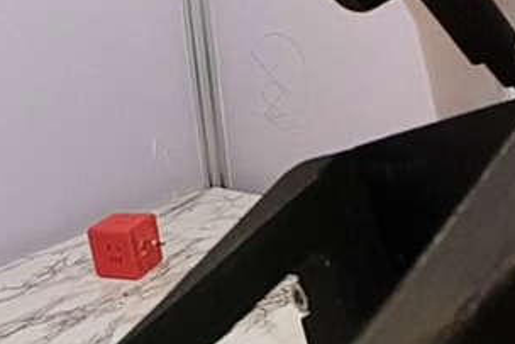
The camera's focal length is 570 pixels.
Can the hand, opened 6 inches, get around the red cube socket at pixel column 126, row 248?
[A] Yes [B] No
[A] Yes
